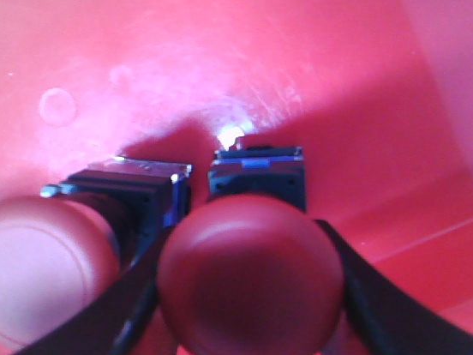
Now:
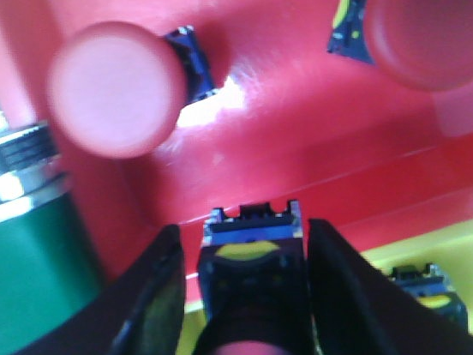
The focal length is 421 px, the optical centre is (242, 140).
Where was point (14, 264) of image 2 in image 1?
out of view
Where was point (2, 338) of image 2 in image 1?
out of view
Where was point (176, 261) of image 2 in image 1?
on the gripper
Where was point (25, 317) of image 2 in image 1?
out of view
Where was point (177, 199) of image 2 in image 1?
out of view
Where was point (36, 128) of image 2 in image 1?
out of view
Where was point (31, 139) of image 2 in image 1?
out of view
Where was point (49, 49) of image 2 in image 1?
out of view
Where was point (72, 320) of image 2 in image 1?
on the gripper
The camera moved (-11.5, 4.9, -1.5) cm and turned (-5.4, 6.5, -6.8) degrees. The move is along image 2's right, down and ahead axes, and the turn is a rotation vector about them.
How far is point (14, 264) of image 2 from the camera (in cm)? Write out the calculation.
Match in image 1: out of view, so can't triangulate
Depth ≈ 13.8 cm
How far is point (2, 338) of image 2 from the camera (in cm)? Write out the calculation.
Match in image 1: out of view, so can't triangulate
Depth ≈ 14.4 cm
